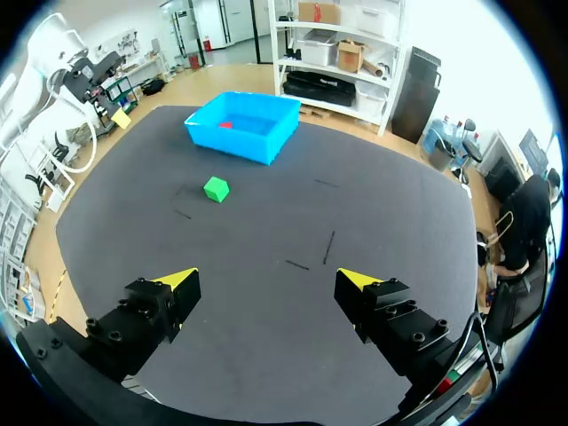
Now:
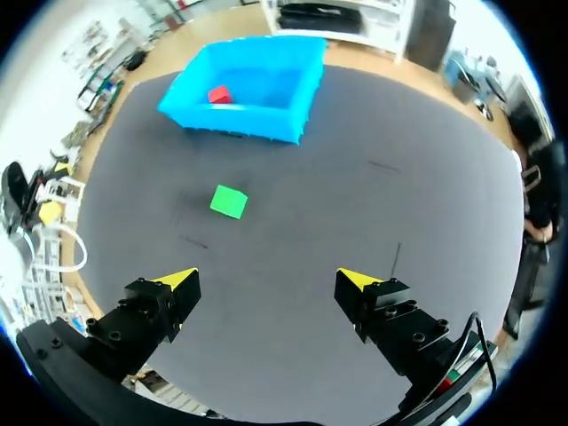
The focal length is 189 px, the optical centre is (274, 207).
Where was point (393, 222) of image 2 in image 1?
[329, 216]
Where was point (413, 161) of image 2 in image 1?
[349, 182]
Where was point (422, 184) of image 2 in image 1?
[356, 195]
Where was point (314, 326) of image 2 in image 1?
[260, 286]
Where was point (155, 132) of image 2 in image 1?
[172, 142]
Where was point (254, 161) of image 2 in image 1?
[238, 171]
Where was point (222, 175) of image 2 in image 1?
[215, 176]
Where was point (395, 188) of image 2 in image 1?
[332, 196]
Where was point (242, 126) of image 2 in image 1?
[236, 147]
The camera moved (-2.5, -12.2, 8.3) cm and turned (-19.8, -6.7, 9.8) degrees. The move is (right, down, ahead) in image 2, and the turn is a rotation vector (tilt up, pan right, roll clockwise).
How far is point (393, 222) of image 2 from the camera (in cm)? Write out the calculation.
Match in image 1: (329, 216)
Lens distortion: too large to triangulate
Estimated depth ≈ 19.2 cm
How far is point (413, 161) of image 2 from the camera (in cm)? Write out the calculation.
Match in image 1: (349, 182)
Lens distortion: too large to triangulate
Estimated depth ≈ 19.7 cm
